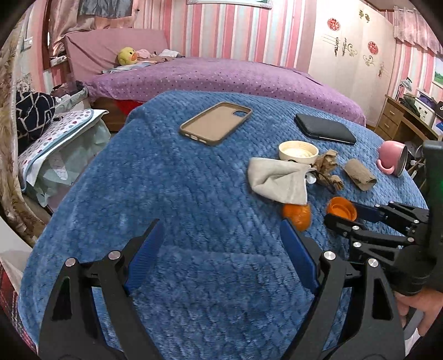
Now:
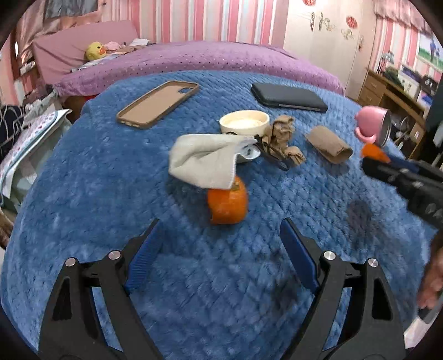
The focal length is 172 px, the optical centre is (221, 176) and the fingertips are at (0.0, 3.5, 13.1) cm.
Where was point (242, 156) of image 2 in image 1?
[307, 181]
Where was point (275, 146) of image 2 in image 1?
[323, 174]
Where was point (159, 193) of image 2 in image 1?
[243, 205]
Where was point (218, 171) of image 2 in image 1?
[294, 191]
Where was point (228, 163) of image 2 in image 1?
[300, 186]
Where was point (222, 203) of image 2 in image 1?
[297, 215]
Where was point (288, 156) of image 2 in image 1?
[333, 183]
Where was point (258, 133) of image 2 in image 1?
[311, 162]
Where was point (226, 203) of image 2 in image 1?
[299, 215]
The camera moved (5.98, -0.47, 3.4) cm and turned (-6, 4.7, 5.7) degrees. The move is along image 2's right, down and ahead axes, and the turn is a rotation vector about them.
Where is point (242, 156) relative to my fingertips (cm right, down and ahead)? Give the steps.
Match in image 1: (307, 181)
Lens distortion: too large to triangulate
Depth by eye ≈ 14.6 cm
Right of the camera = (x − centre x) × depth / focal length = (242 − 221) × 14.6 / 172 = 1.8 cm
Down from the camera = (y − centre y) × depth / focal length = (156 − 176) × 14.6 / 172 = -1.7 cm
Offset = (right, down, depth) − fingertips = (1.8, -1.7, 14.6) − (0.0, 3.5, 13.1) = (1.8, -5.2, 1.5) cm
Between the fingers? no
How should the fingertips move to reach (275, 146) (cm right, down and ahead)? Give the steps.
Match in image 1: (323, 174)
Lens distortion: too large to triangulate
Depth by eye ≈ 17.1 cm
Right of the camera ≈ 5.6 cm
Down from the camera ≈ -3.1 cm
Offset = (right, down, depth) − fingertips = (5.6, -3.1, 17.1) − (0.0, 3.5, 13.1) = (5.6, -6.6, 4.0) cm
Between the fingers? no
